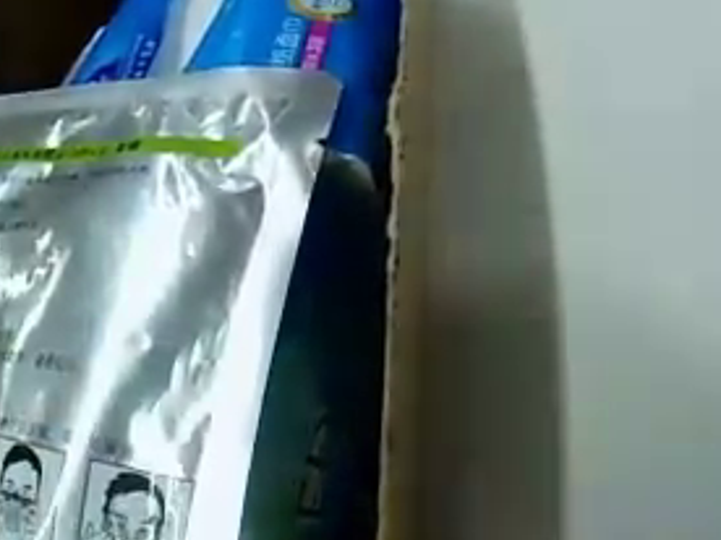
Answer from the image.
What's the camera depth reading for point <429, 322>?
It's 13.7 centimetres away.

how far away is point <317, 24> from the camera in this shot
12.6 centimetres.

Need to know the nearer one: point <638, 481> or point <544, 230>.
point <638, 481>

